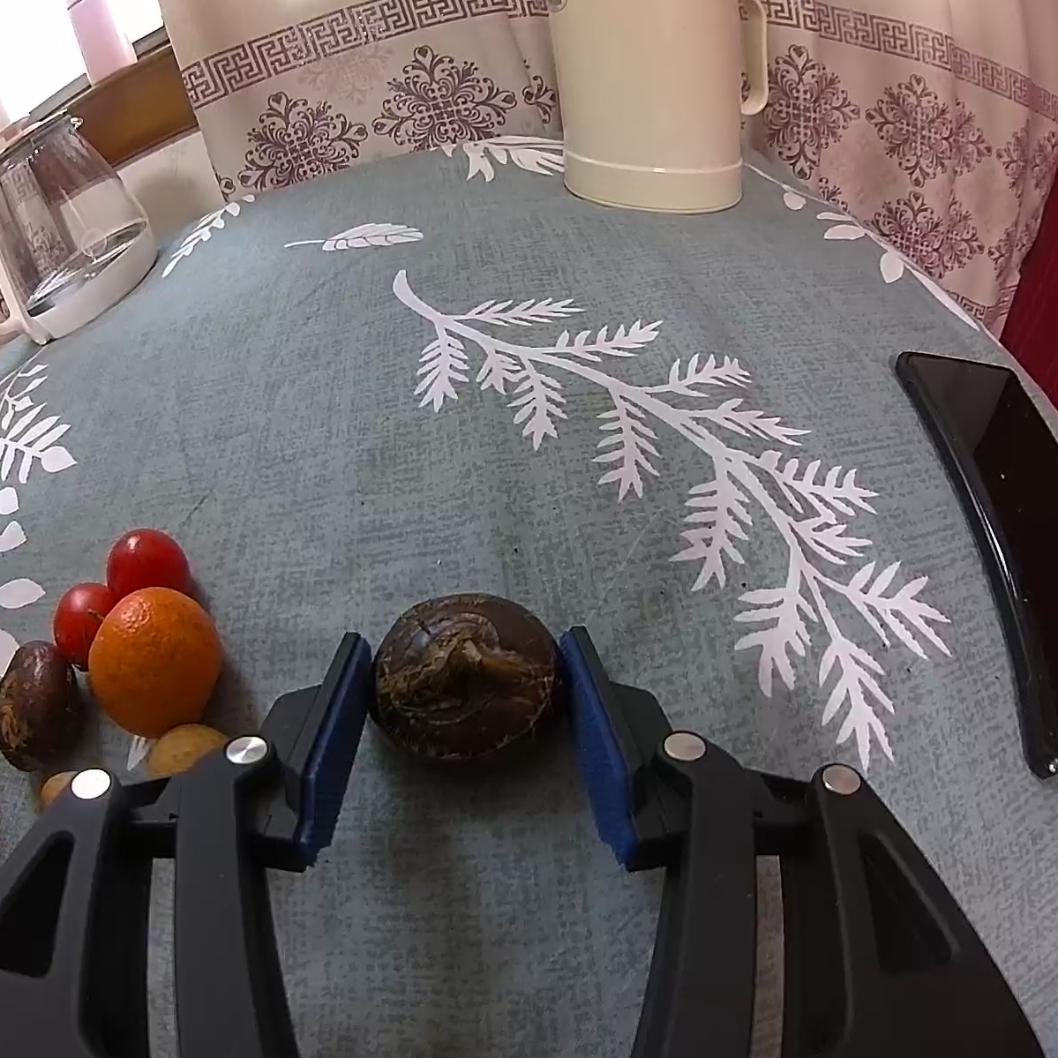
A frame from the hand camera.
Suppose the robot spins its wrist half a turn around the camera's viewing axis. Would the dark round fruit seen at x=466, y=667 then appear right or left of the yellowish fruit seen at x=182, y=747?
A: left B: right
A
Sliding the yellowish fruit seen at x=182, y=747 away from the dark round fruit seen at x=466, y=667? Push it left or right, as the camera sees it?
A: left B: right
A
